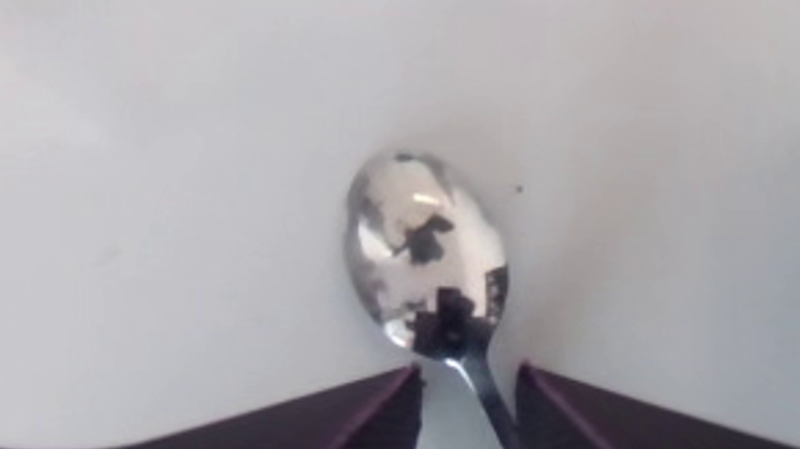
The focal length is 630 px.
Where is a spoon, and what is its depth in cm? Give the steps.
Position in the image: (426, 260)
Edge pixels: (371, 314), (503, 307)
Span in pixels = sqrt((503 - 371)^2 + (314 - 307)^2) = 132 px
Actual span ≈ 2.4 cm
Distance = focal length * actual span / span in pixels = 630 * 2.4 / 132 = 11.5 cm
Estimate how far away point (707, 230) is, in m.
0.121
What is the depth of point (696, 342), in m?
0.116
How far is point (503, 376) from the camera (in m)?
0.116
